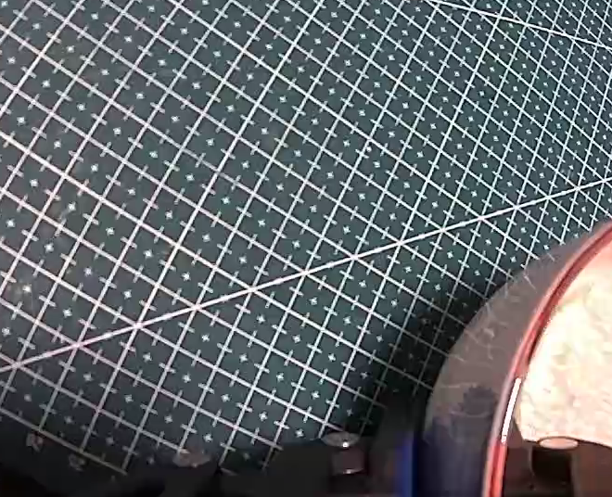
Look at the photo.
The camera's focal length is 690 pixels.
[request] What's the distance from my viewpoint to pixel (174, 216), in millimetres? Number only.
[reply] 155
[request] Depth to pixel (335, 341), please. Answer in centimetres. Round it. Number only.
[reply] 17
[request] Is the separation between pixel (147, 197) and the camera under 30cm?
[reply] Yes.
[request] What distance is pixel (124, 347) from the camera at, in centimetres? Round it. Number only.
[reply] 15
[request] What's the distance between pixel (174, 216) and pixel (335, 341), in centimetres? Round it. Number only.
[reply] 5
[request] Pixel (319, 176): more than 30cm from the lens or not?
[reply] No.
